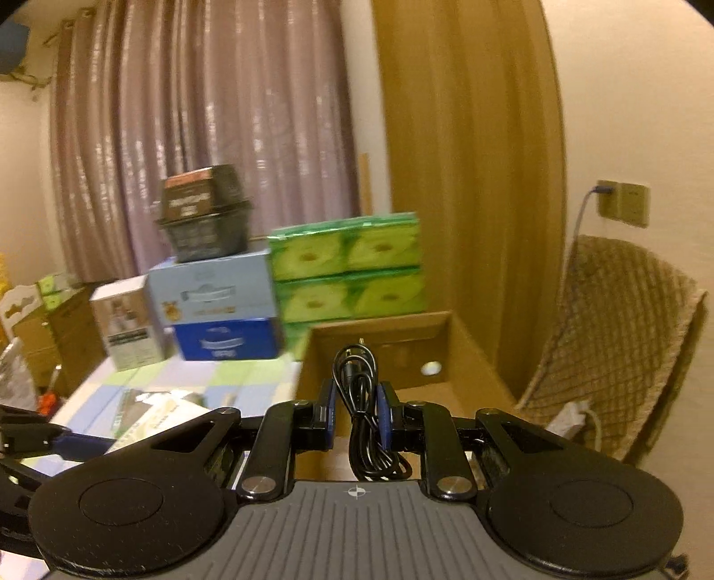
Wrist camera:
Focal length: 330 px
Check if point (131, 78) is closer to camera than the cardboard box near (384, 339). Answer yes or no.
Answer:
no
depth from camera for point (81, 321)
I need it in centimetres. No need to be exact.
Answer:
Approximately 108 cm.
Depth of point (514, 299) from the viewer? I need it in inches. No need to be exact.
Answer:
It's roughly 34 in from the lens.
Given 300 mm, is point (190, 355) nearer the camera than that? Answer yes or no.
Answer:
no
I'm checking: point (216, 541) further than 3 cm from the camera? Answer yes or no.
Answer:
yes
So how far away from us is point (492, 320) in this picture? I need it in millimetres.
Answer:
871 mm from the camera.
